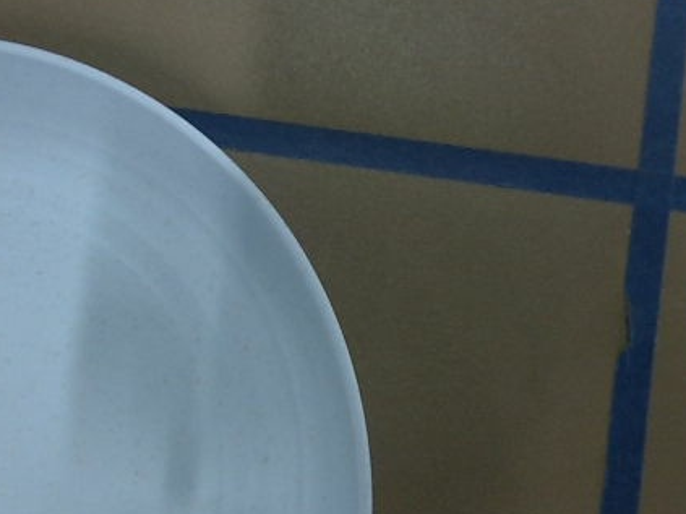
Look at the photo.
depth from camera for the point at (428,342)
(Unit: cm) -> 21.1
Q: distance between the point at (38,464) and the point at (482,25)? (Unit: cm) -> 17.4
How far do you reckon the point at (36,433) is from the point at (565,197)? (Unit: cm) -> 16.0
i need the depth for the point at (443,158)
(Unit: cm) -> 21.4
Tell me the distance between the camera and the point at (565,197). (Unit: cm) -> 21.5
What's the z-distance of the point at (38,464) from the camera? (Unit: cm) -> 20.0
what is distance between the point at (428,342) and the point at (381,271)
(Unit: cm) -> 2.4
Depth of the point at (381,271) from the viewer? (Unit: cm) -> 21.2
